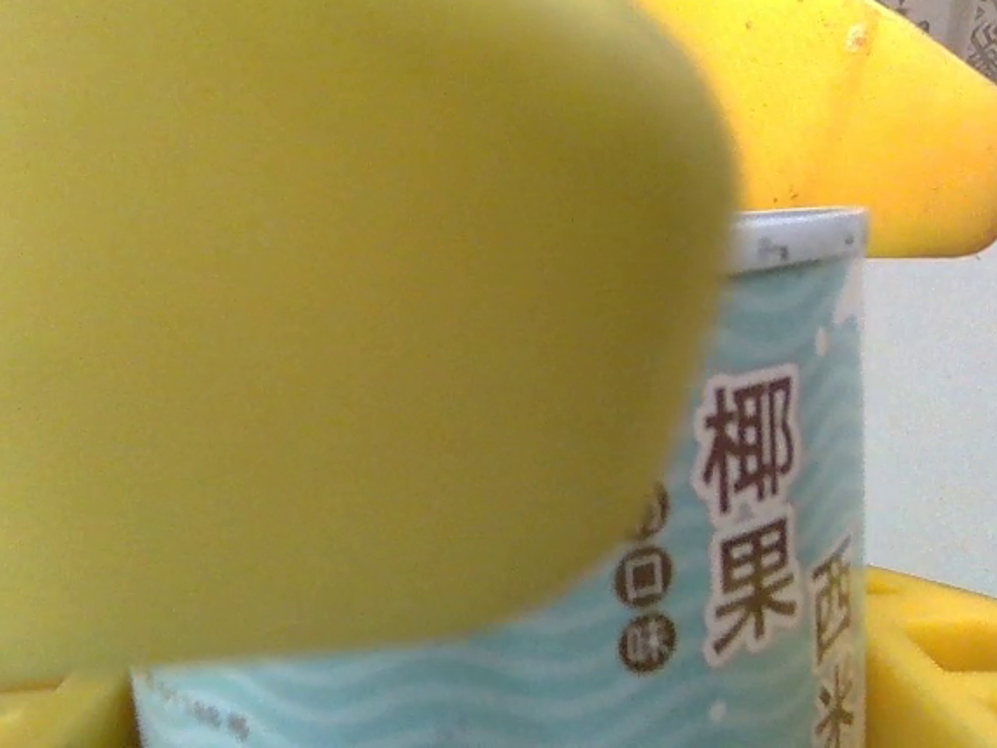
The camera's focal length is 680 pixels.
the can seen at (x=715, y=633) camera depth (centimeters): 5
the can seen at (x=715, y=633) left/right of gripper: right
